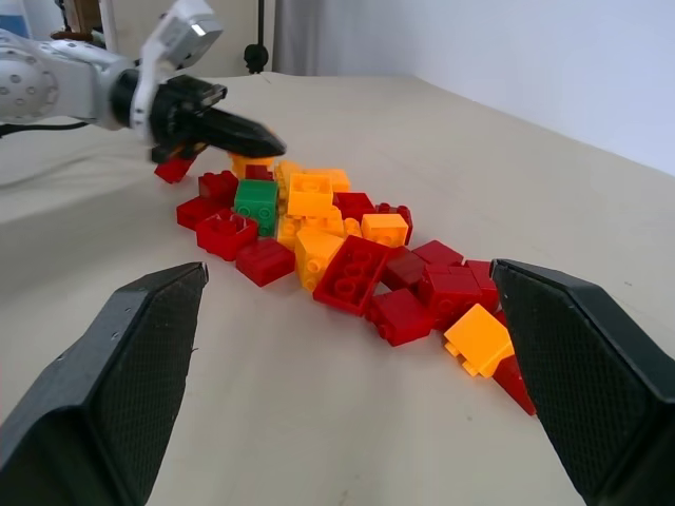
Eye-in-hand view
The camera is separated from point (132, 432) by 0.06 m.
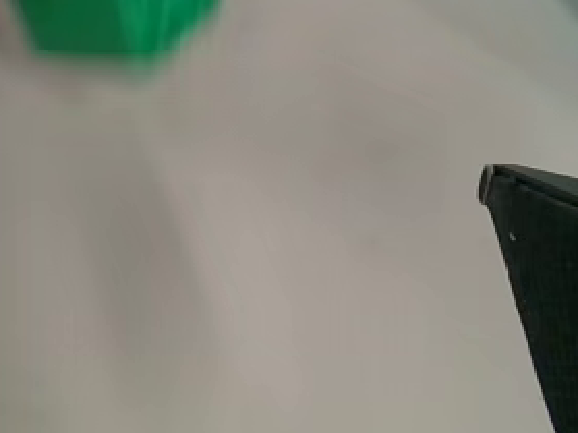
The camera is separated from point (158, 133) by 0.22 m.
